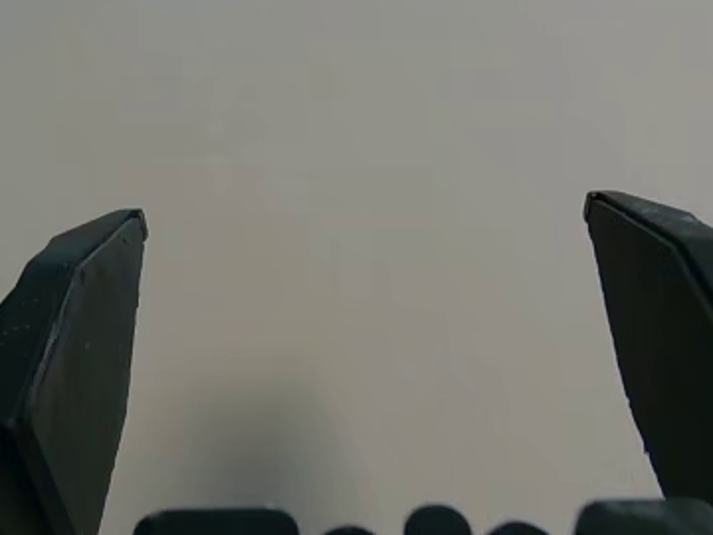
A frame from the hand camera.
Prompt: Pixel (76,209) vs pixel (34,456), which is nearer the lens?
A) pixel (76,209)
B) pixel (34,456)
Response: B)

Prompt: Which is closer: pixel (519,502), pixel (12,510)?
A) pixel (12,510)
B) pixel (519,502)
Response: A)

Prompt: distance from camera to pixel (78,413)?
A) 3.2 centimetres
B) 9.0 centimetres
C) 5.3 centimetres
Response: B)

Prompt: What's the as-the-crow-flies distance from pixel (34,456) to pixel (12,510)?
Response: 0.7 centimetres

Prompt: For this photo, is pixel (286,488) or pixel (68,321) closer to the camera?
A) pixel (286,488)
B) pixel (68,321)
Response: B)

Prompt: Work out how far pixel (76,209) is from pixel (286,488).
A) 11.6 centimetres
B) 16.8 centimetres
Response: A)

